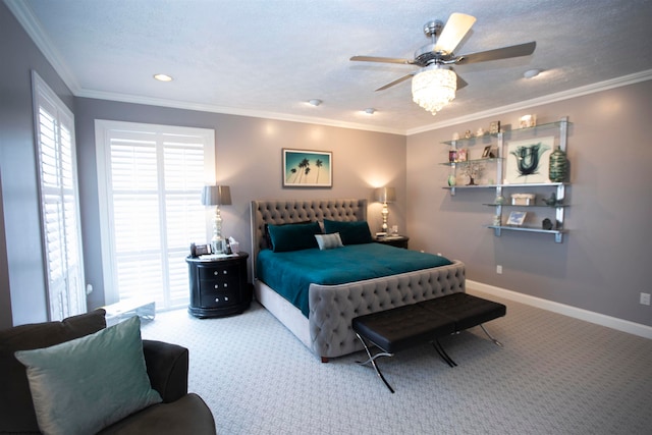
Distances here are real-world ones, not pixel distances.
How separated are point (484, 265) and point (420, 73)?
3.58m

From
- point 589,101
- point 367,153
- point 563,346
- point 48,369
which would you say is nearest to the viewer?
point 48,369

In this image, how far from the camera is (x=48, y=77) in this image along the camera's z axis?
8.09 feet

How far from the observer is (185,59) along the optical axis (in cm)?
264

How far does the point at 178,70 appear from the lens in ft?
9.42

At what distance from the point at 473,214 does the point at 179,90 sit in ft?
14.4

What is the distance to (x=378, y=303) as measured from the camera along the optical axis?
280 cm

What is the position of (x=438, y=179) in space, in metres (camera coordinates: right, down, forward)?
(1.94, -0.65, 5.15)

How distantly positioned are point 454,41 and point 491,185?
3004 mm

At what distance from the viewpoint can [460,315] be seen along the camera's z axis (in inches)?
104

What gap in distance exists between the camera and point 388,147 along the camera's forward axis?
18.0 feet

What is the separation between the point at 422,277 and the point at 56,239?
130 inches

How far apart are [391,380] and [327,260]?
138 centimetres

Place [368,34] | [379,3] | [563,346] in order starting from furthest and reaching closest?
[563,346] → [368,34] → [379,3]

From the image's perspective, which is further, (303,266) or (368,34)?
(303,266)

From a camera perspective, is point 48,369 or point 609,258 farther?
point 609,258

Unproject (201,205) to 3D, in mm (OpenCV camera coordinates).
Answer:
(-1669, -164, 3990)

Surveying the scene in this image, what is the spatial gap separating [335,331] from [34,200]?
2.46 metres

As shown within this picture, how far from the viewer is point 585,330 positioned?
3.26 m

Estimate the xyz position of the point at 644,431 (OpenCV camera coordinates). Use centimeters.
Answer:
(199, 134, 186)

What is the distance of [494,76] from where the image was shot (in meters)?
3.08

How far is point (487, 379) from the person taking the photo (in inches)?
94.8
